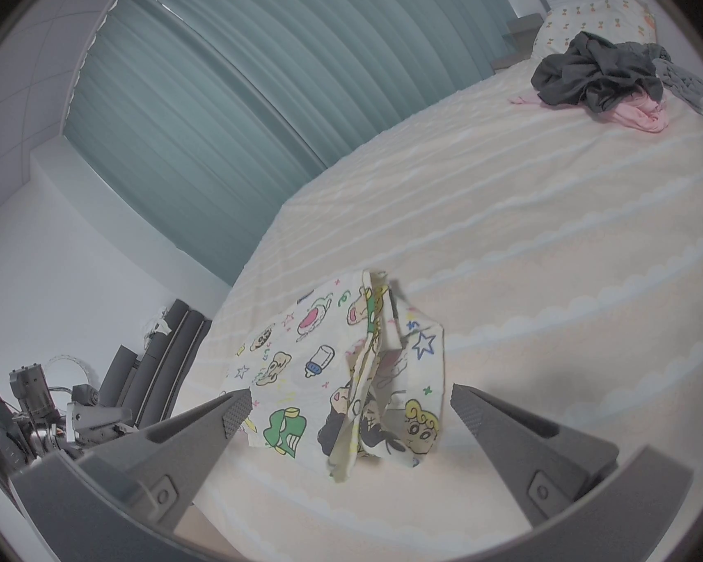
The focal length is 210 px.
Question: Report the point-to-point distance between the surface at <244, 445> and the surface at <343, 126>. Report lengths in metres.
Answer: Approximately 1.52 m

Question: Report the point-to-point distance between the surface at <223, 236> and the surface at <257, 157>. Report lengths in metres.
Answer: Approximately 0.82 m

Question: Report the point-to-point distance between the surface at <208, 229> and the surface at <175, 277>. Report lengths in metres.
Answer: Approximately 0.59 m

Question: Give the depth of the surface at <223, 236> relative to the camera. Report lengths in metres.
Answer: Approximately 1.74 m

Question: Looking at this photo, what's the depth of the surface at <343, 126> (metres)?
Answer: Approximately 1.16 m

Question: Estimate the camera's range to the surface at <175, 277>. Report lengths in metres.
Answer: Approximately 1.68 m

